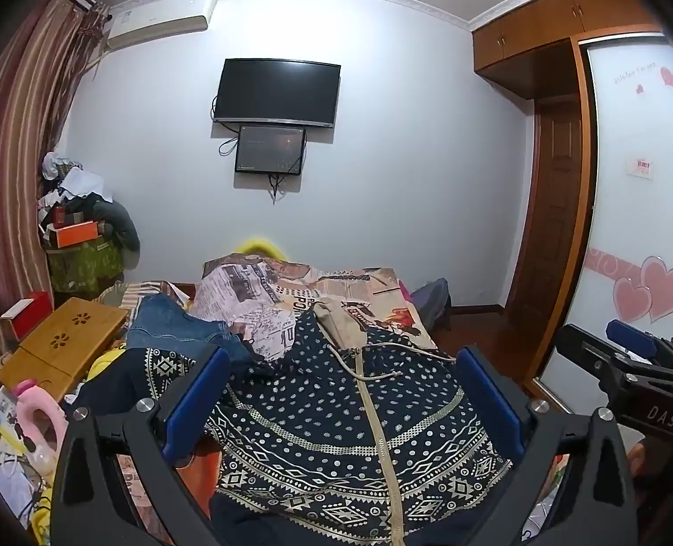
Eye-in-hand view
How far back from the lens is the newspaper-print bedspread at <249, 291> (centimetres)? around 83.4 centimetres
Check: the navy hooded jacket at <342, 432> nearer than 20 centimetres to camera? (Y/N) N
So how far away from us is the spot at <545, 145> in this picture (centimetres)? around 157.3 centimetres
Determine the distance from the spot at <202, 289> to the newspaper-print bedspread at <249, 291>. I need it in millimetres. around 157 millimetres
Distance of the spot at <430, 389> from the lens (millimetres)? around 448 millimetres
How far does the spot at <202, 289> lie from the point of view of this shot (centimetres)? around 78.3 centimetres
